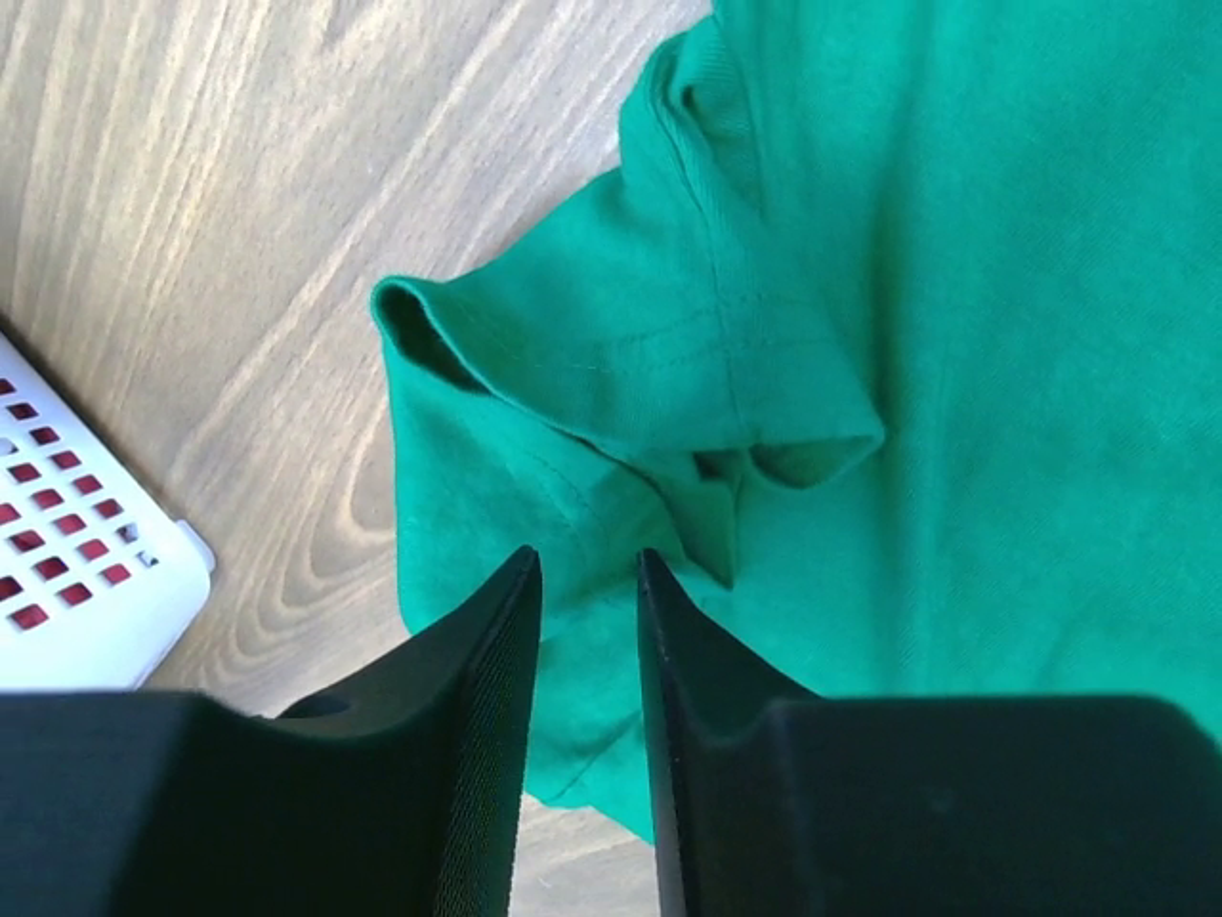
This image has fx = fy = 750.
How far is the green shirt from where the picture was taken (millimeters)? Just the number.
130
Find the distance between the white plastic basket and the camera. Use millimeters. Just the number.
228
